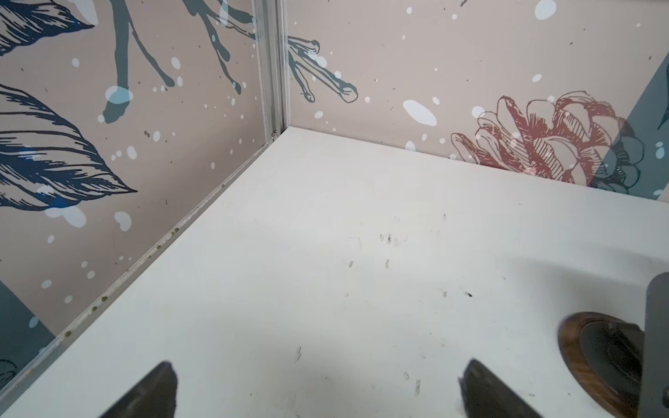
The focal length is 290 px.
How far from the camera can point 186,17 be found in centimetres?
35.4

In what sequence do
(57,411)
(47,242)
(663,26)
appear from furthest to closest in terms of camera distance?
(663,26), (47,242), (57,411)

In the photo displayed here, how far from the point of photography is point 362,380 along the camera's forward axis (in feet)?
0.790

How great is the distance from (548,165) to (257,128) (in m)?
0.510

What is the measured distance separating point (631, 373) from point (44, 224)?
51.3 cm

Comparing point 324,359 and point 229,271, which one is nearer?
point 324,359

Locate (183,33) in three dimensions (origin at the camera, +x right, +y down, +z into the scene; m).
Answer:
(-0.190, -0.205, 0.355)

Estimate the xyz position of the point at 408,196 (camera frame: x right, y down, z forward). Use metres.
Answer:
(0.102, -0.017, 0.423)

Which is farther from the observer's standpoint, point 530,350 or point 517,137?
point 517,137

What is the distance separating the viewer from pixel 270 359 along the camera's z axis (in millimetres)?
247

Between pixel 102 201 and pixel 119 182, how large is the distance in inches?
0.99

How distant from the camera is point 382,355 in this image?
0.844 feet

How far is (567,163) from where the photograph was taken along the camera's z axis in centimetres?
49.6

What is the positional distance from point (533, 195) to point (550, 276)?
0.483ft

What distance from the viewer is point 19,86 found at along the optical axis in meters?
0.220

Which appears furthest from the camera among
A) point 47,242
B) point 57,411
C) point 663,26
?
point 663,26

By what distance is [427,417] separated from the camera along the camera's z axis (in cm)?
22.6

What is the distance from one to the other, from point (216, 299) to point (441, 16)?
1.547 feet

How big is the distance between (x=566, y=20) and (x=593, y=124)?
148 millimetres

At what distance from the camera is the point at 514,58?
44.6 centimetres

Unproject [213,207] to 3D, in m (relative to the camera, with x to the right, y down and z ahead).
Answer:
(-0.161, -0.002, 0.382)

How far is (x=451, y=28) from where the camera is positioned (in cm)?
44.9

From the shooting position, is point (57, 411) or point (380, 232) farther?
point (380, 232)
